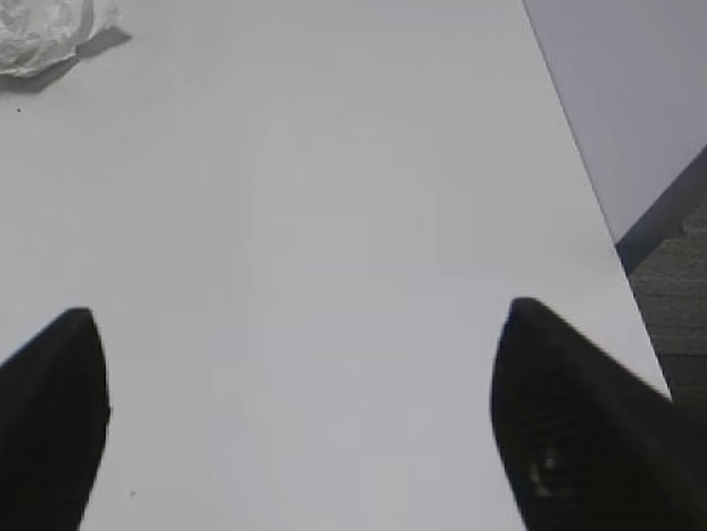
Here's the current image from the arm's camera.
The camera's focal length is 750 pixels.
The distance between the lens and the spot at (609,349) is 415mm.
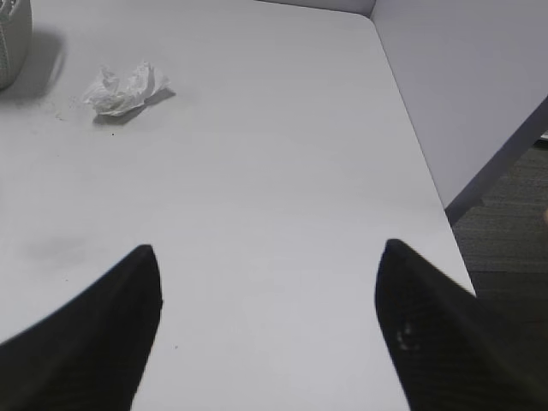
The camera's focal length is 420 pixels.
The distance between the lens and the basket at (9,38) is 416mm.
